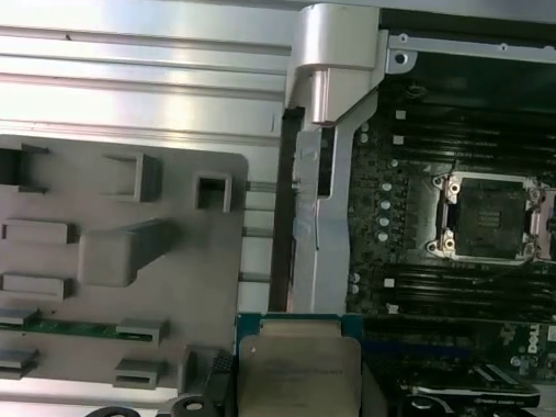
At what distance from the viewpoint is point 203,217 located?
1.223 ft

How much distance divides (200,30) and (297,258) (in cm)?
21.5

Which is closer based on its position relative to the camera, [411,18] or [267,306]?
[411,18]

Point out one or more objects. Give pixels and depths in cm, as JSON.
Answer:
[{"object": "dark square metal-framed socket", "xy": [488, 216], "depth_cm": 36.9}, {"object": "cpu", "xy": [296, 381], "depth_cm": 15.2}, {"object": "grey plastic slotted holder block", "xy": [111, 267], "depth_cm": 23.3}]

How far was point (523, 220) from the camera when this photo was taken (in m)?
0.368

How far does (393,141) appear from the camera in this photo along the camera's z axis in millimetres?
363

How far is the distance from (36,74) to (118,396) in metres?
0.292

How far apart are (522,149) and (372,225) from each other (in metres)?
0.143

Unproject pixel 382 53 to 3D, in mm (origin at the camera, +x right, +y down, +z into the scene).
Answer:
(51, -76, 213)

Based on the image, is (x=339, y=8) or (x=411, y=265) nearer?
(x=339, y=8)

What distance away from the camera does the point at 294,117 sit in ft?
1.146

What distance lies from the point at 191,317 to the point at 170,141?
154 millimetres

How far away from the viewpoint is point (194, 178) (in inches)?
13.09

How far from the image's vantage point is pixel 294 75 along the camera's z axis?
0.235 meters

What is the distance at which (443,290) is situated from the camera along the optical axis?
0.370 metres

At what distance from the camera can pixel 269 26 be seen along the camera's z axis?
0.375 m

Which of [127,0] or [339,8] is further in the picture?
[127,0]

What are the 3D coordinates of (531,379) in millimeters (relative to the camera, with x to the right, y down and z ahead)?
(220, 148, 378)
